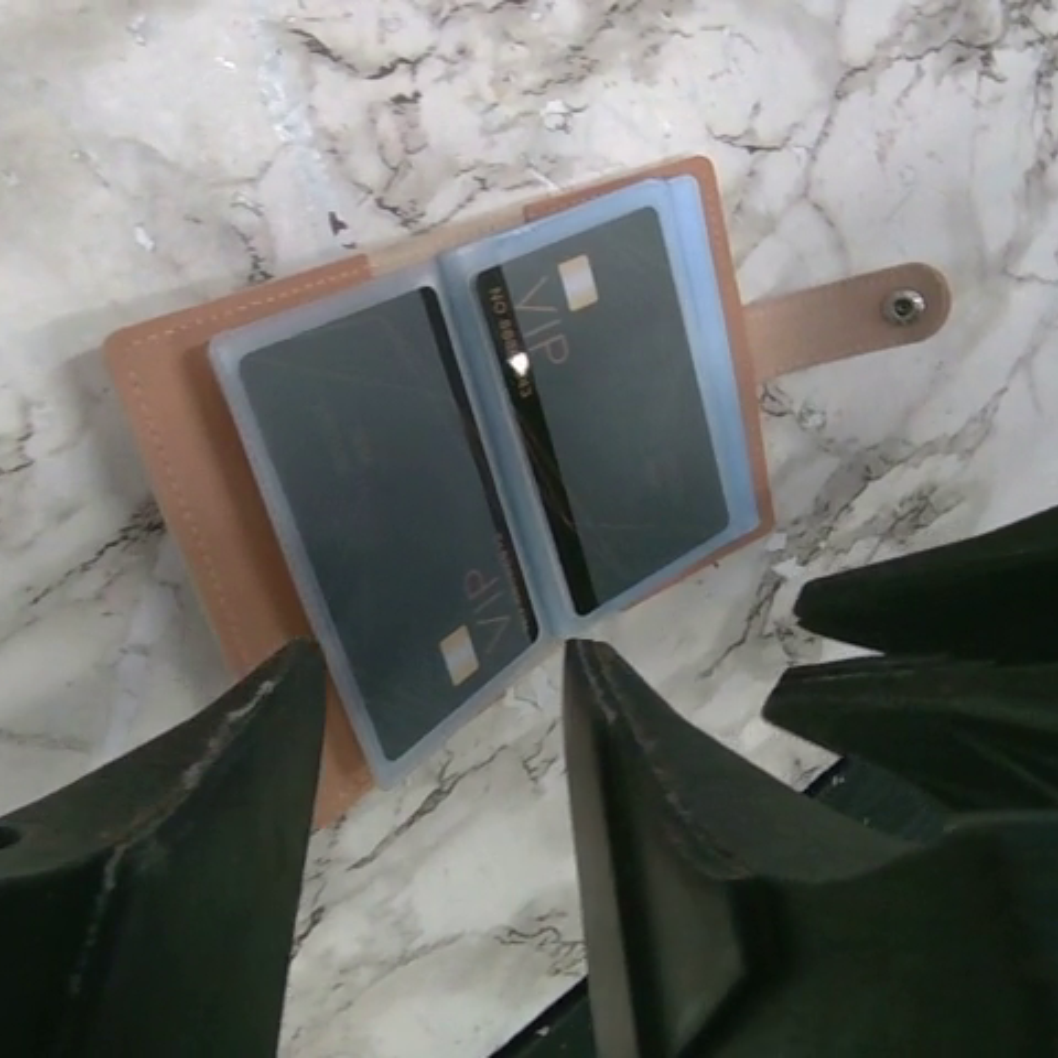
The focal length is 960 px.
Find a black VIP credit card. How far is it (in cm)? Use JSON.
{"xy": [351, 386], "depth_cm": 18.5}
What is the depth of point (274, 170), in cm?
18.9
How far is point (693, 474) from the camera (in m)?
0.25
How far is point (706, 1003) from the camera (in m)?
0.06
